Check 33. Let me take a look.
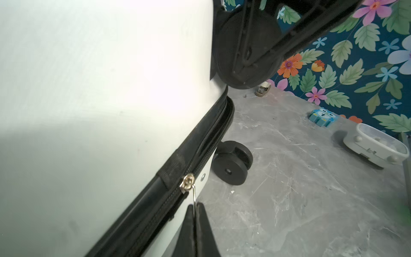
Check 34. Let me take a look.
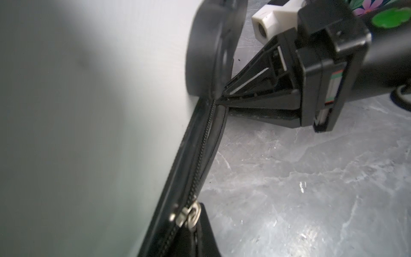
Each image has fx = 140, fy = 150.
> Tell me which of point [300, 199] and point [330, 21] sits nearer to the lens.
Point [330, 21].
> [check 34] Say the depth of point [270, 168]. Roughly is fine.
Approx. 19 cm.
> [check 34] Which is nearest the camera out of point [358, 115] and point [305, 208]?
Point [305, 208].
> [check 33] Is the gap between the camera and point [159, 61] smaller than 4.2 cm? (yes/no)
No.
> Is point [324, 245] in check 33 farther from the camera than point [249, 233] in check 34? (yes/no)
Yes.
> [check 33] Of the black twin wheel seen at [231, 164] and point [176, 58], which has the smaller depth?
Point [176, 58].
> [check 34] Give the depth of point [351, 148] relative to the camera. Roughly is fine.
Approx. 20 cm.
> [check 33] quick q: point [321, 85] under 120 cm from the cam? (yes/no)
Yes.
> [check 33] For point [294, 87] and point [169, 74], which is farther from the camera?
Point [294, 87].
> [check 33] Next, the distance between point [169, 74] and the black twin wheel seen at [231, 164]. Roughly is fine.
Approx. 19 cm.
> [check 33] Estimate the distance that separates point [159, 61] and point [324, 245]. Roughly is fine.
Approx. 31 cm.
